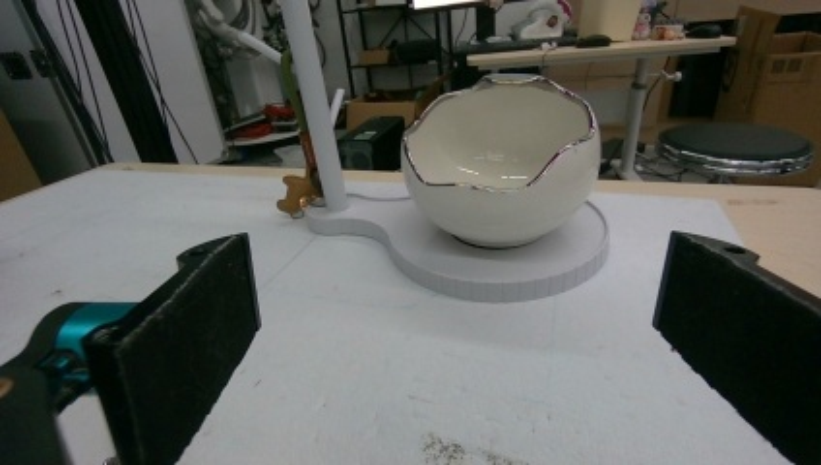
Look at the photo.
Quick one: is the egg-shaped white bowl at (500, 144) under 0.1 m wide? True or false? False
